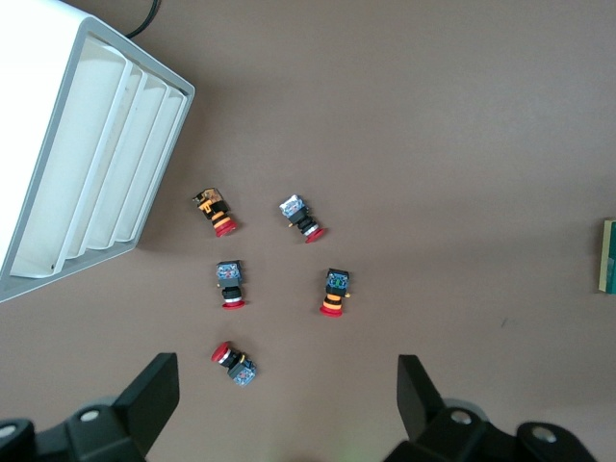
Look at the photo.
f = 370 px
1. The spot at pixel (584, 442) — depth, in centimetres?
68.2
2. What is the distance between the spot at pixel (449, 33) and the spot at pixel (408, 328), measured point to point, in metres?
0.485
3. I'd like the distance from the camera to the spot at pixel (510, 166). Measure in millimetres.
604
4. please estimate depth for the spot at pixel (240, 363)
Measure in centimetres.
64.4
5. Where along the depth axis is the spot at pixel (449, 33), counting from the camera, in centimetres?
57.3
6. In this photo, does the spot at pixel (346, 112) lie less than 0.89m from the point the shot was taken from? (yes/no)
Yes
